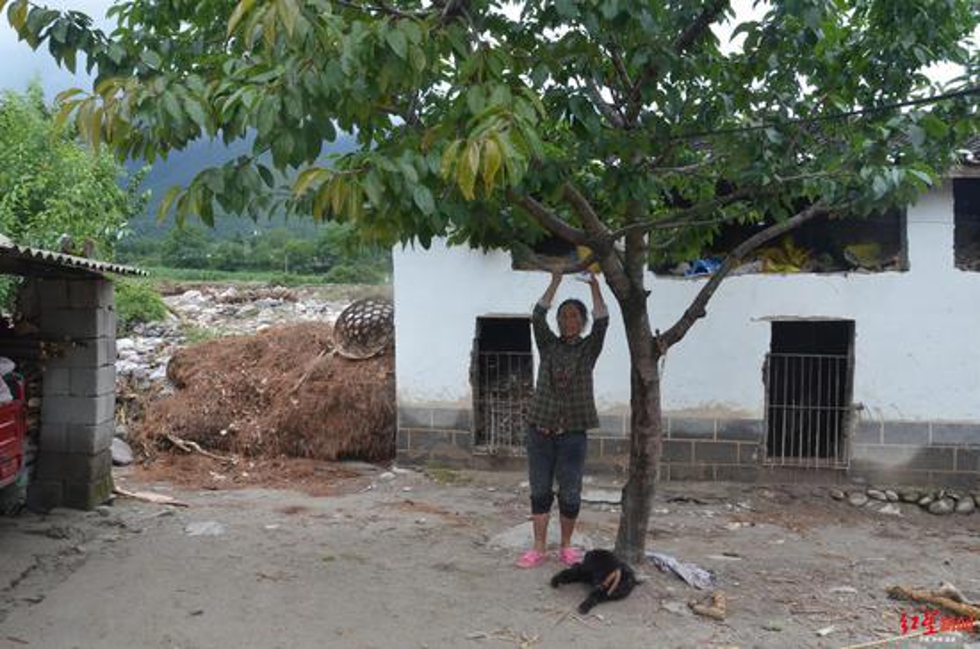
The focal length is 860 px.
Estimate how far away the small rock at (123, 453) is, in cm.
920.3
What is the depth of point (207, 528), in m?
6.55
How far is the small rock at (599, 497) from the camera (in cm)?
793.8
